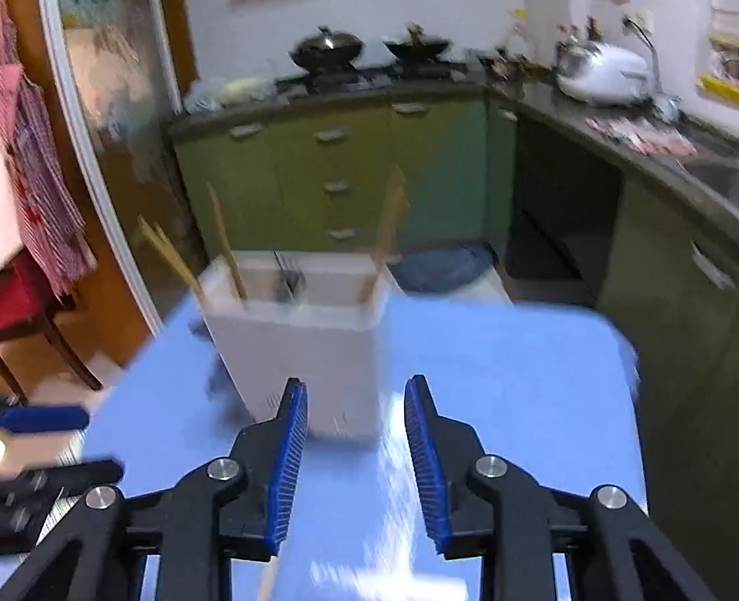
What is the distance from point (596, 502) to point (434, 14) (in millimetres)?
2167

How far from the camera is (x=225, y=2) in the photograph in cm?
151.1

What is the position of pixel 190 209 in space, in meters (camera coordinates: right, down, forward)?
(-0.792, -0.402, 1.658)

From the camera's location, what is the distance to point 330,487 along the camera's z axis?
327 millimetres

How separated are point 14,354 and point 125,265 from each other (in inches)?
51.37

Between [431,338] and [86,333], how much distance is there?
190.7 cm

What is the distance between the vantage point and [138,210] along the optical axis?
3.949ft

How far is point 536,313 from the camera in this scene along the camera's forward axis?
0.47 m

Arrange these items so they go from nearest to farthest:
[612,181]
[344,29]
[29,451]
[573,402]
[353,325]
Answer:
1. [353,325]
2. [573,402]
3. [612,181]
4. [29,451]
5. [344,29]

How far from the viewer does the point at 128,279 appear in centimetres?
113.0

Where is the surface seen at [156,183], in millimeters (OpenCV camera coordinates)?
(-801, -443, 1348)

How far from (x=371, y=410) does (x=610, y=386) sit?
0.26 metres

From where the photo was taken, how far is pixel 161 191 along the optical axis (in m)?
1.38

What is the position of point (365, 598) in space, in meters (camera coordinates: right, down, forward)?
(0.000, 0.222, 0.245)

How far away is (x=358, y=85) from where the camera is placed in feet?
4.81

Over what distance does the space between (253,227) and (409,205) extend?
68.8 centimetres

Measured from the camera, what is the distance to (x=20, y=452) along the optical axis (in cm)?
111.4

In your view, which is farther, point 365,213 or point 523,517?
point 365,213

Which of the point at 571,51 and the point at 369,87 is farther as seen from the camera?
the point at 369,87

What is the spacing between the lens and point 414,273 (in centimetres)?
180.7

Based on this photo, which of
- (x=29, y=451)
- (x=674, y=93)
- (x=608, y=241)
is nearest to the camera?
(x=608, y=241)

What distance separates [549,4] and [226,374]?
203.2 centimetres

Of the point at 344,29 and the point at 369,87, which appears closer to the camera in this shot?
the point at 369,87
